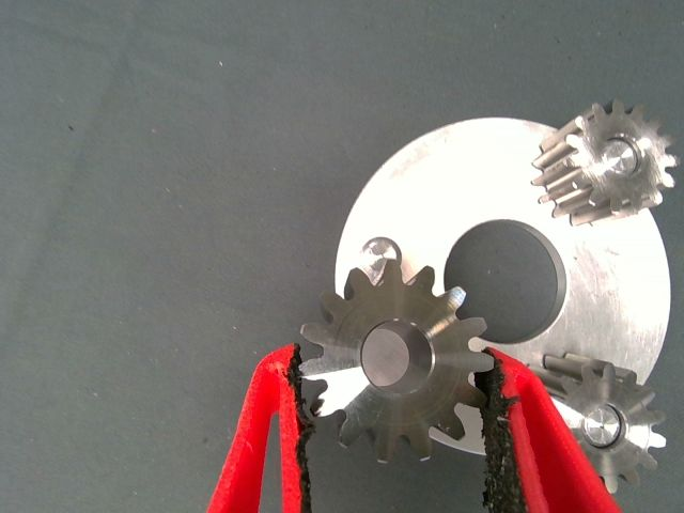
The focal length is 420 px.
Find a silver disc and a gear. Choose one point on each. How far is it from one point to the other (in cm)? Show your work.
Silver disc: at (464, 175), depth ≈ 16.8 cm
Gear: at (604, 165), depth ≈ 14.3 cm
Offset in the image plane ≈ 4.2 cm
Depth offset = 16.8 - 14.3 = 2.5 cm
Distance = √(offset in the image plane² + depth offset²) = √(4.2² + 2.5²) = 4.9 cm
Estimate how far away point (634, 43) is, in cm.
18.4
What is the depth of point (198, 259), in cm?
16.9
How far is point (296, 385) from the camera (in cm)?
8.2
